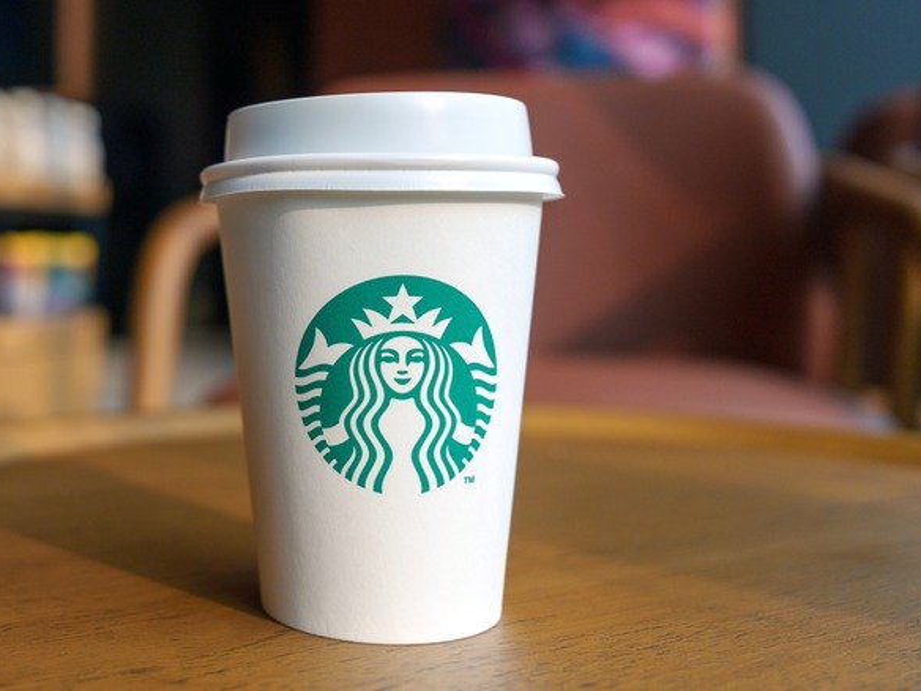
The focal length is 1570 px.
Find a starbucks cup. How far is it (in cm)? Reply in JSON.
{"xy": [382, 349], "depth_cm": 40.6}
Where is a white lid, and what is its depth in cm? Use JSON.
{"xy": [382, 145], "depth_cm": 39.8}
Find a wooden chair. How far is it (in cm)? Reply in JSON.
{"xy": [683, 256], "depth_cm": 126.5}
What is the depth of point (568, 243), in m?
1.285
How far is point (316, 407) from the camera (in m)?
0.413
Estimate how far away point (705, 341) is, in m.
1.261
